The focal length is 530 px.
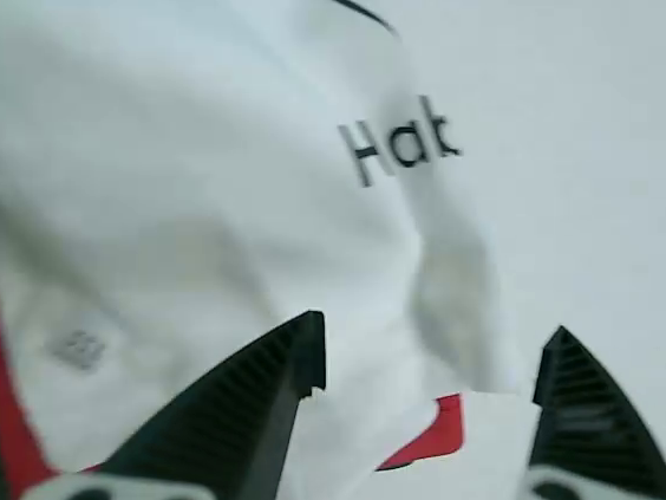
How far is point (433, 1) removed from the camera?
212 millimetres

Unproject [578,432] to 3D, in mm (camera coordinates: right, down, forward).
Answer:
(41, 31, 88)

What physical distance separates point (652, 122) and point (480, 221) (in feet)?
0.317

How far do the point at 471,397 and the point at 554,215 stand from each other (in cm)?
8.8

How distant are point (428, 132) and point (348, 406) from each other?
0.110 meters

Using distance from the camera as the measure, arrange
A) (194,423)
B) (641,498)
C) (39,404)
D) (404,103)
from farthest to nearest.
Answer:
1. (404,103)
2. (39,404)
3. (194,423)
4. (641,498)

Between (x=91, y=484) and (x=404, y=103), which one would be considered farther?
(x=404, y=103)

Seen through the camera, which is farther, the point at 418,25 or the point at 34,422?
the point at 418,25

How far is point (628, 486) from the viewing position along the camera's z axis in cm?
7.7

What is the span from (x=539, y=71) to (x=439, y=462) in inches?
6.84

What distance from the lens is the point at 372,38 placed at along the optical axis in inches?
8.13

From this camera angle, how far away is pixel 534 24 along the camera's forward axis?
0.730 ft

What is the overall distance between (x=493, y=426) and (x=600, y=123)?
0.467 feet

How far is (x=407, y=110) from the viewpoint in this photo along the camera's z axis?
211 millimetres

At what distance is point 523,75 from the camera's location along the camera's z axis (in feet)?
0.732

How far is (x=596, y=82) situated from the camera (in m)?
0.231

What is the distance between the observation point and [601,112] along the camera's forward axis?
23.2 centimetres

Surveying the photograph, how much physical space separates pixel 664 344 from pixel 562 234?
7.9 cm

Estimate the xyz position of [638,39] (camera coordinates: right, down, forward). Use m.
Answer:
(0.136, -0.094, 0.234)

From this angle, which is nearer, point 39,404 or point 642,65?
point 39,404

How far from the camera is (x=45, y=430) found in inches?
6.77

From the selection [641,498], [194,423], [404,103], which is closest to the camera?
[641,498]

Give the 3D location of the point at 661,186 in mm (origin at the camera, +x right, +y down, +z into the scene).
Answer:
(152, -30, 242)
